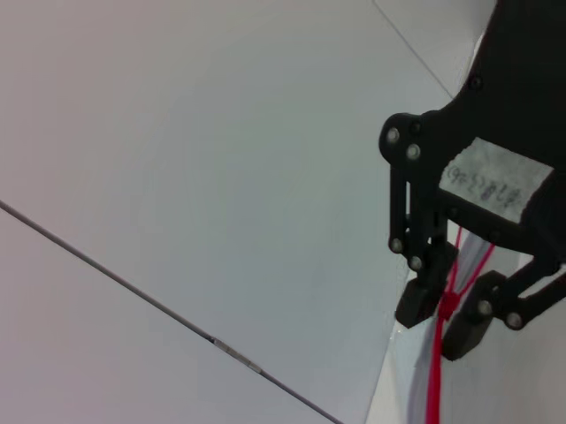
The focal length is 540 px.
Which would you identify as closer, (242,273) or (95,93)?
(95,93)

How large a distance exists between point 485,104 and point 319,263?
1.008ft

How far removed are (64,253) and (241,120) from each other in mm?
170

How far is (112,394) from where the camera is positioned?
329mm

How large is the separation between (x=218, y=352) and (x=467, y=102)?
10.83 inches

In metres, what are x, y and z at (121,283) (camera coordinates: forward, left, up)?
(0.342, 0.098, -0.044)

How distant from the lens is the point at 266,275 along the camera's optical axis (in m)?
0.412

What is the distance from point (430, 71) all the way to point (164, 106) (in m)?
0.352

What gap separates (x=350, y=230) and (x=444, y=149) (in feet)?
1.032

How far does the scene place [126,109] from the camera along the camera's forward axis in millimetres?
363

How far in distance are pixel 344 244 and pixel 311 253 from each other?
4.0 centimetres

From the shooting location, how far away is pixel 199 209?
15.15 inches

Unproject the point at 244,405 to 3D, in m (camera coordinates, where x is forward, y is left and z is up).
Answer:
(0.383, 0.023, -0.136)

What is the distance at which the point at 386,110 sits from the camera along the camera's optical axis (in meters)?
0.540

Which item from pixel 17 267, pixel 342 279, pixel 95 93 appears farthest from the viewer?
pixel 342 279

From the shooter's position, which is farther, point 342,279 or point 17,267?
point 342,279

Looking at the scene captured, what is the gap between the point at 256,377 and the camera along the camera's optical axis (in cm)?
39.3

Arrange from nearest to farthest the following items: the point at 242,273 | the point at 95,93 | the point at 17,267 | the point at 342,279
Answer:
the point at 17,267 < the point at 95,93 < the point at 242,273 < the point at 342,279

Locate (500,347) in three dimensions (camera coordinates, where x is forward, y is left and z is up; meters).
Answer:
(0.398, -0.163, -0.098)

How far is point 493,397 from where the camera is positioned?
37.9 cm

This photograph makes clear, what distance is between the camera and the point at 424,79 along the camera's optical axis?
0.593 metres

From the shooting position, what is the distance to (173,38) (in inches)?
15.54
